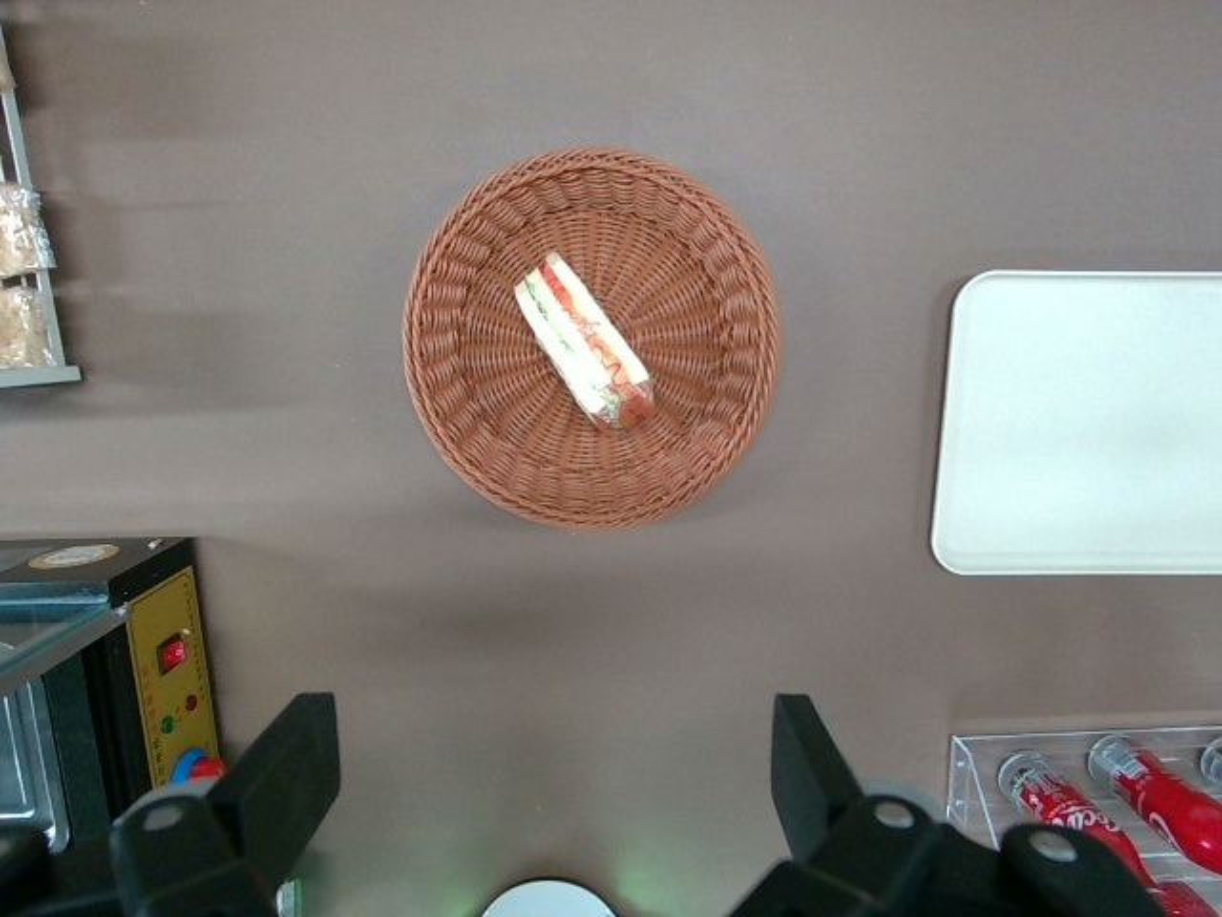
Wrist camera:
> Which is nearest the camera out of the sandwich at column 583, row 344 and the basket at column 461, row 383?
The sandwich.
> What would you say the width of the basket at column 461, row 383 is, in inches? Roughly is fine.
11 inches.
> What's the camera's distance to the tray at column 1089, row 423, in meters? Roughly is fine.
0.64 meters.
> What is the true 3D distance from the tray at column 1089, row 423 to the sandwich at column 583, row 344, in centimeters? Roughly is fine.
46 centimeters.
